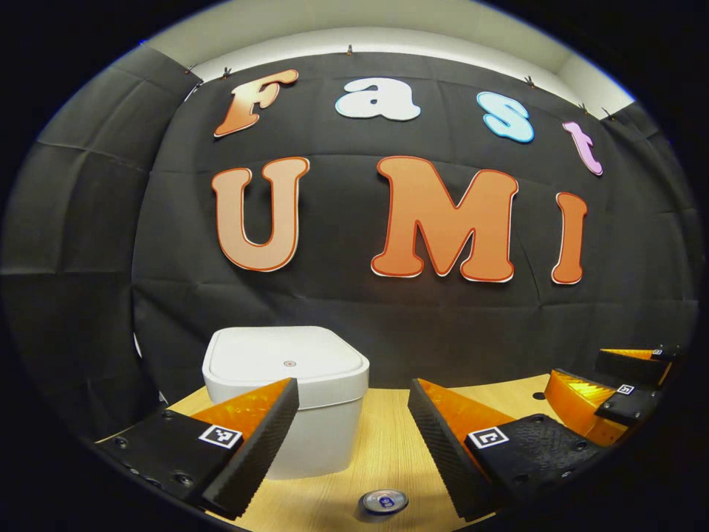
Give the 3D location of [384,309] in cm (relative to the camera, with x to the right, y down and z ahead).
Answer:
(7.6, 12.4, 58.6)

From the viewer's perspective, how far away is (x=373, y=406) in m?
0.550

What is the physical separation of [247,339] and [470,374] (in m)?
0.651

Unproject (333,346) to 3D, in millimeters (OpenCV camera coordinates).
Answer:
(-33, 143, 353)

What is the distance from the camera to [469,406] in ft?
0.305

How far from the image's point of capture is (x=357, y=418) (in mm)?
287

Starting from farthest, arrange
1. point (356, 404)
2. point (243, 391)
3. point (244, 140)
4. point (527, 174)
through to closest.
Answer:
point (244, 140), point (527, 174), point (356, 404), point (243, 391)

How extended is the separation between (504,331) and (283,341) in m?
0.593

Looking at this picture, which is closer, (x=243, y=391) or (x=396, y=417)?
(x=243, y=391)

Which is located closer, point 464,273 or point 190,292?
point 464,273

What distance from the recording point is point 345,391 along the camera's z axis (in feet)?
0.847

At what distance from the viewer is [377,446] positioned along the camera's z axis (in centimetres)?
37.1

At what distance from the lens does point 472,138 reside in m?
0.500

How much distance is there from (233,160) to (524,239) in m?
0.862

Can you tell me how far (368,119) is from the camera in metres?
0.526

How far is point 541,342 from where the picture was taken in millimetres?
556

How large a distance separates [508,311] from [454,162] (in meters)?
0.476
